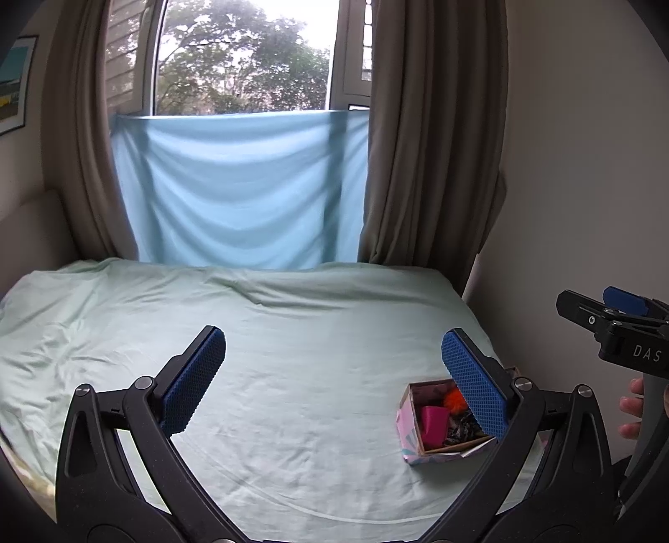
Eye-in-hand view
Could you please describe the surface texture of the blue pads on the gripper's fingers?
The blue pads have a fine, bumpy, grid-like texture.
What's the length of the vector from the spot at pixel (277, 217) to the spot at pixel (468, 244)? Report lengths in centimeters. Leave out the unit.
84
How far apart are the light blue cloth at (238, 188) and the spot at pixel (481, 108) in real space, point to point? Report lengths in centimeters. Leave out the unit.
105
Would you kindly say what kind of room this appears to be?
A bedroom
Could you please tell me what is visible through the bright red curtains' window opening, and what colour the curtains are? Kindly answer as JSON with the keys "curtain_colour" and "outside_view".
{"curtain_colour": "greyish brown, not bright red", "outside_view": "trees"}
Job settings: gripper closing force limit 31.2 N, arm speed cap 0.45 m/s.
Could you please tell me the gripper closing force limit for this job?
The gripper closing force limit is 31.2 N.
